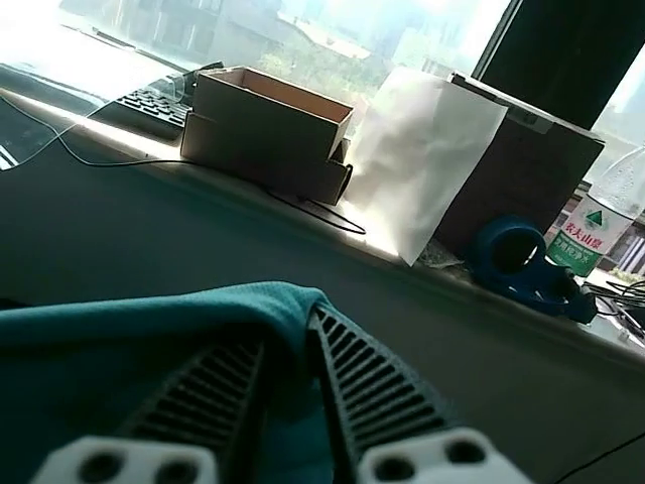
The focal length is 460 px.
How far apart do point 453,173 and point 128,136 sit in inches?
15.48

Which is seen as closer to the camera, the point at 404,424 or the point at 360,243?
the point at 404,424

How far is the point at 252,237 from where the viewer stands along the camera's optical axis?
1.841 feet

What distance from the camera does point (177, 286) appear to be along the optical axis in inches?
23.31

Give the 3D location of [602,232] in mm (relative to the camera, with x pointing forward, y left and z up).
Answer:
(637, -393, 6)

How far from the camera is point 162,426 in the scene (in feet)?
0.28

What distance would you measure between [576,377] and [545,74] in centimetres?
46.3

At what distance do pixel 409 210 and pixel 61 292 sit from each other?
463 millimetres

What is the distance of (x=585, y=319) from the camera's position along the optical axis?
610mm

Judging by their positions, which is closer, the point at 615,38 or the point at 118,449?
the point at 118,449

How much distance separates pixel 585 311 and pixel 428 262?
0.22 metres

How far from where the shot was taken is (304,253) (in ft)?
1.86

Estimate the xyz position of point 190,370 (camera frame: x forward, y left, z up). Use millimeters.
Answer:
(100, 28, -29)

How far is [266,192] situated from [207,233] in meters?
0.09

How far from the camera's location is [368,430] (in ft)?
0.28

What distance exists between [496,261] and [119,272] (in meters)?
0.49

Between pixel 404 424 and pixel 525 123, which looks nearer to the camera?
pixel 404 424

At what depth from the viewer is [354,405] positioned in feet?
0.30

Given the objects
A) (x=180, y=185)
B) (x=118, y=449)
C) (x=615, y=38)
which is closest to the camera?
(x=118, y=449)

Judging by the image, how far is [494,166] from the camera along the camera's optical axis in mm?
603

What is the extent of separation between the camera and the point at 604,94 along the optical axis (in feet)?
2.40

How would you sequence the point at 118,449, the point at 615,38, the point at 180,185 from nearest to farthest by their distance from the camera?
the point at 118,449
the point at 180,185
the point at 615,38

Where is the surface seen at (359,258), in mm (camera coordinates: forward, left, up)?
(562, -50, -27)
